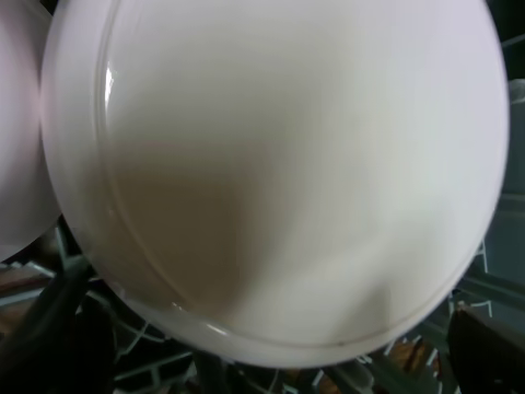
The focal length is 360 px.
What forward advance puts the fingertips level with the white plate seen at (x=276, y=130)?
About 3.4 cm
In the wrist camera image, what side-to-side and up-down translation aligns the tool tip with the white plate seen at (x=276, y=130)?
0.2 cm left, 4.4 cm up
